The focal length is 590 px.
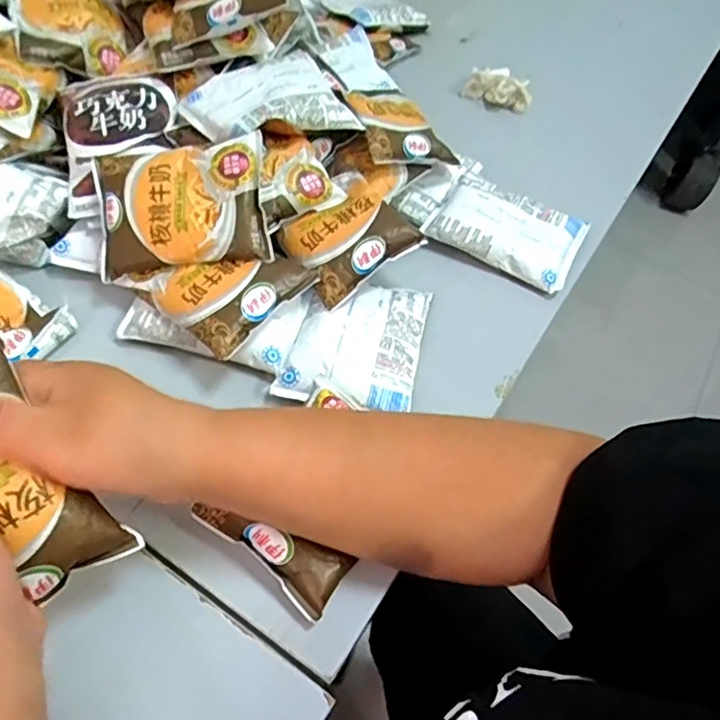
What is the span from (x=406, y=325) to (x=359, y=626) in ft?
0.695

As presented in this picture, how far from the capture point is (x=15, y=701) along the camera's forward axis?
0.241m

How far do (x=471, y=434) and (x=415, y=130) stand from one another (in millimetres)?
305

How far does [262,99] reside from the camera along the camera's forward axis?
457 millimetres

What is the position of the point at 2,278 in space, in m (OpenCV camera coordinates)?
(-0.261, -0.060, 0.433)

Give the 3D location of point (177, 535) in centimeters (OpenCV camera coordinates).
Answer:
(-11.2, 10.7, 36.5)

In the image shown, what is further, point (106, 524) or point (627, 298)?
point (627, 298)

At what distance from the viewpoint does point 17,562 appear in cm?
27.0

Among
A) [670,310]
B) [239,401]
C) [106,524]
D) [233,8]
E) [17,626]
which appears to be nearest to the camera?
[17,626]

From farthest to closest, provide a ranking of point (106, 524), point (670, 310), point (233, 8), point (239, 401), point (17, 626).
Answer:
point (670, 310) > point (233, 8) > point (239, 401) > point (106, 524) > point (17, 626)

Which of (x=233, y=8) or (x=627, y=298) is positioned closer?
(x=233, y=8)

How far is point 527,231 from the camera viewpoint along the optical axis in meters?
0.513

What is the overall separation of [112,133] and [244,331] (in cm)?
20.1

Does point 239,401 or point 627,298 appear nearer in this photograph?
point 239,401

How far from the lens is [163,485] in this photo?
29.1 centimetres

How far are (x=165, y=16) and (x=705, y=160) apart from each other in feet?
4.822

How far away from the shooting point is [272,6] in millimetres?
475

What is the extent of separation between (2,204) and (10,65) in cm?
11.6

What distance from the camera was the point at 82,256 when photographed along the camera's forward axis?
0.462m

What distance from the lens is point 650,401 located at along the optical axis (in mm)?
1804

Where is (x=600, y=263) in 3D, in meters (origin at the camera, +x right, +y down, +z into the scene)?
(0.687, -0.276, 1.701)

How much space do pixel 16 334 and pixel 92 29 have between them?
28.1cm

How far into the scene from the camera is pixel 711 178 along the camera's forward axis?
5.117 feet
